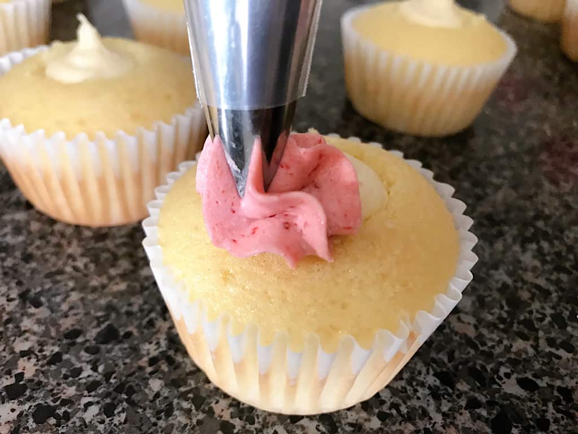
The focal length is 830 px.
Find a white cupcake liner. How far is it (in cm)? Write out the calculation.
Pixel: (311, 364)
Opposite edges: (184, 341), (438, 324)
Apparent size = sqrt((438 - 184)^2 + (341 - 324)^2) = 255 px
Physical size: about 5.6 cm
Depth = focal length * physical size / apparent size = 830 * 5.6 / 255 = 18.2 cm
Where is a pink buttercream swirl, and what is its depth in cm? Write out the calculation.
Pixel: (284, 204)
Opposite edges: (203, 204), (359, 198)
Apparent size = sqrt((359 - 203)^2 + (204 - 198)^2) = 156 px
Physical size: about 3.2 cm
Depth = focal length * physical size / apparent size = 830 * 3.2 / 156 = 17.0 cm
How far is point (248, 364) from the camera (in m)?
0.183
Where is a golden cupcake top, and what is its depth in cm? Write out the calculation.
Pixel: (320, 286)
Opposite edges: (176, 276), (456, 248)
Apparent size = sqrt((456 - 176)^2 + (276 - 248)^2) = 281 px
Physical size: about 6.0 cm
Depth = focal length * physical size / apparent size = 830 * 6.0 / 281 = 17.7 cm
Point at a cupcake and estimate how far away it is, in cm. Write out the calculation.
Pixel: (307, 269)
Opposite edges: (157, 283), (476, 257)
Apparent size = sqrt((476 - 157)^2 + (283 - 257)^2) = 320 px
Physical size: about 6.8 cm
Depth = focal length * physical size / apparent size = 830 * 6.8 / 320 = 17.6 cm
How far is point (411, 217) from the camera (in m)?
0.191
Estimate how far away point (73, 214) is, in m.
0.245
